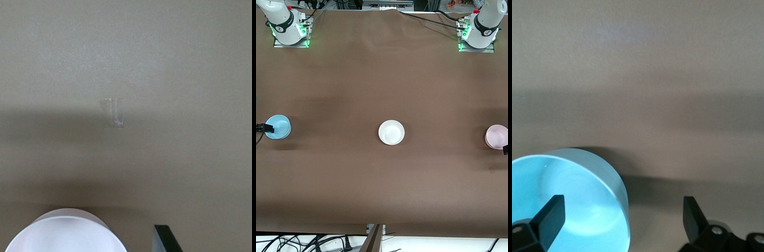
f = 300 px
Input: what is distance of pixel column 108, row 175 to the camera
Output: ~30.2 cm.
Input: Check: pixel column 53, row 237 nearer than 71 cm to camera?
Output: Yes.
Input: Compute the depth of pixel column 250, row 221 in camera coordinates.
Output: ~33.1 cm.
Input: Guess how far pixel column 237, row 187 is from the lens.
Output: ~32.4 cm.
